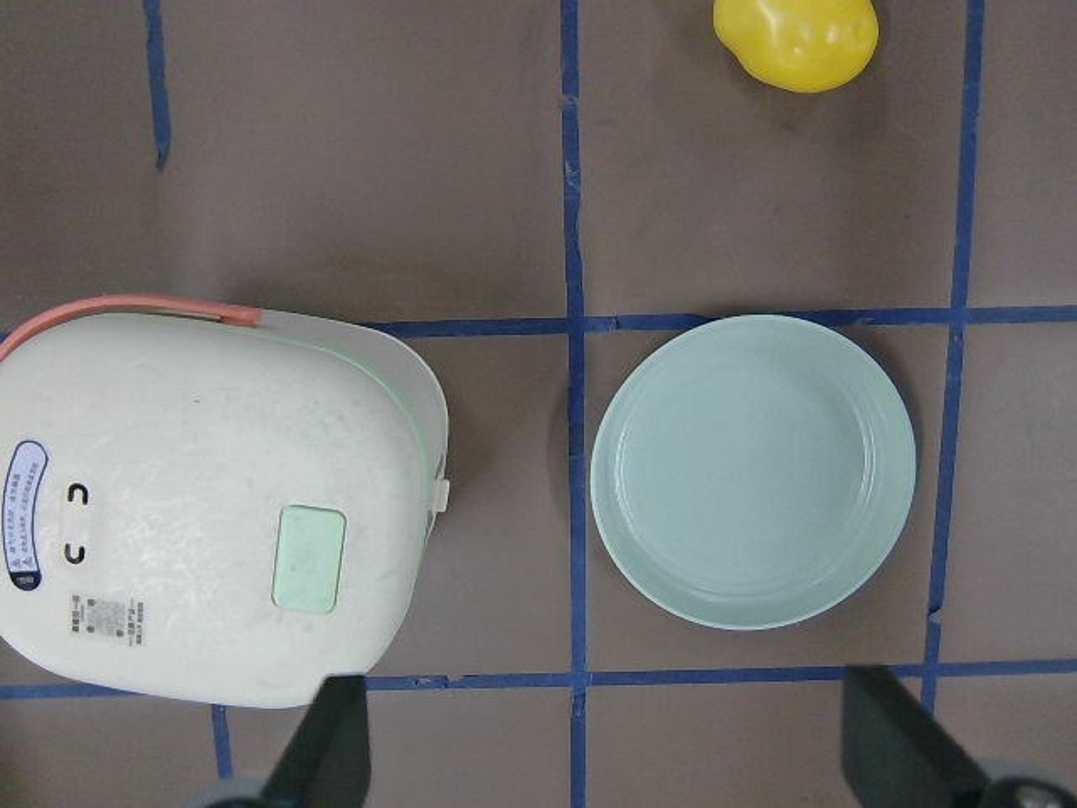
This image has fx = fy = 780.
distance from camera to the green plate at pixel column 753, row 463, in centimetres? ~49.2 centimetres
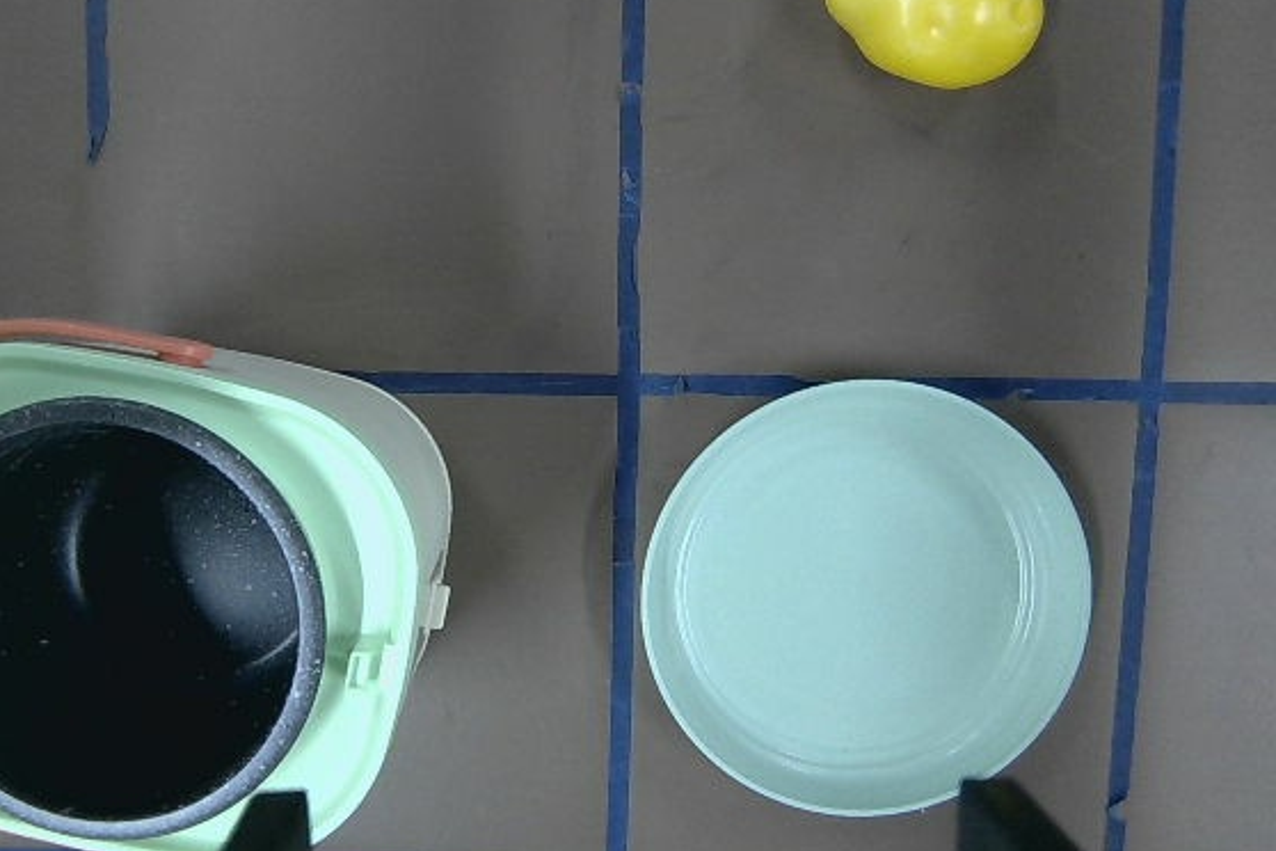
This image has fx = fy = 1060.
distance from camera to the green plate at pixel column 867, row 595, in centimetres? ~48.8 centimetres
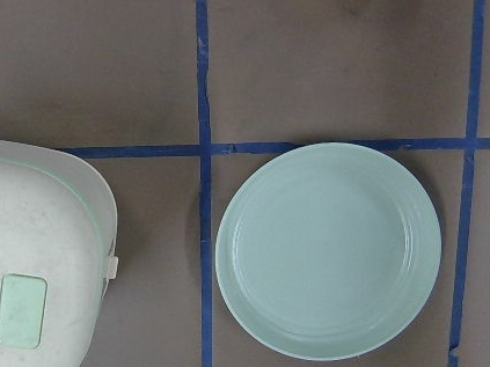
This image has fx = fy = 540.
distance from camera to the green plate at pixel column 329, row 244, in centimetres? ~48.9 centimetres
